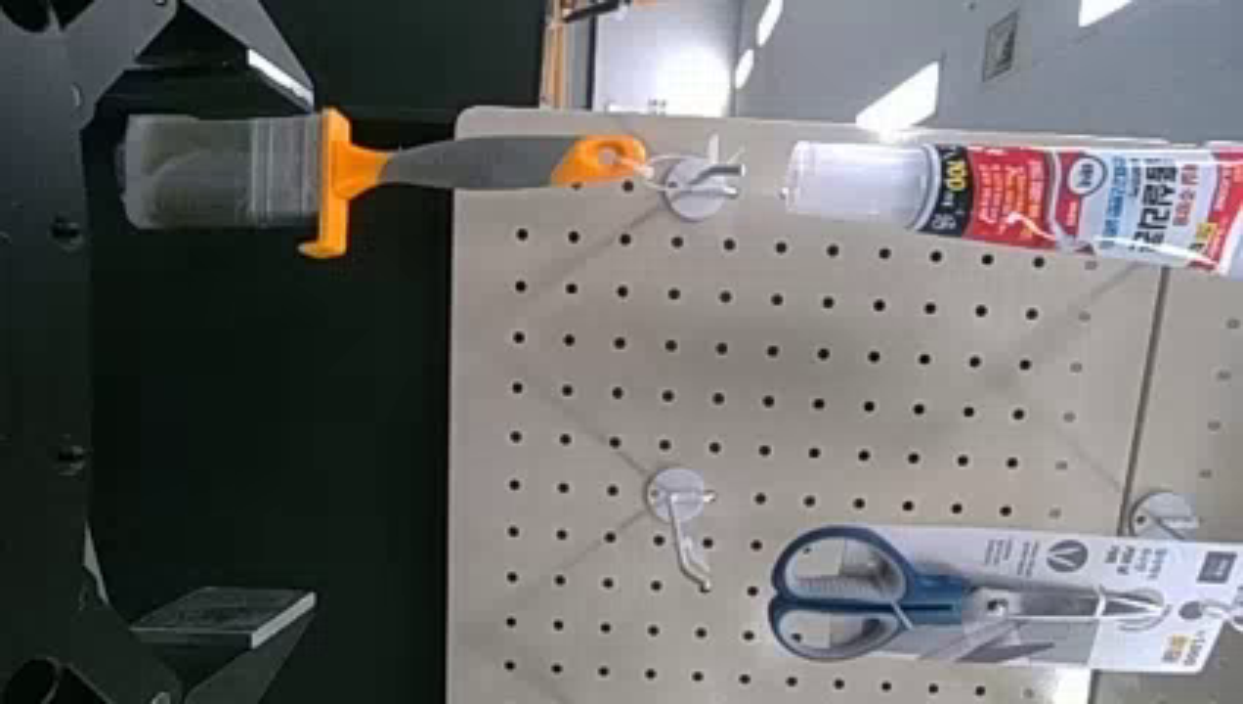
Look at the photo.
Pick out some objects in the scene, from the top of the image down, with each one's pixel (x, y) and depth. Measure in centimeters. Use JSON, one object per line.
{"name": "white pegboard hook", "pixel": [693, 189], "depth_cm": 34.7}
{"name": "beige pegboard", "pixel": [813, 374], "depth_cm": 36.2}
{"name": "beige pegboard", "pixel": [1191, 447], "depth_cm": 36.5}
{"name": "white pegboard hook", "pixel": [675, 497], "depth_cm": 36.8}
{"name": "white pegboard hook", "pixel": [1165, 514], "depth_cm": 36.9}
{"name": "blue handled scissors", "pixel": [883, 596], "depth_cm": 31.1}

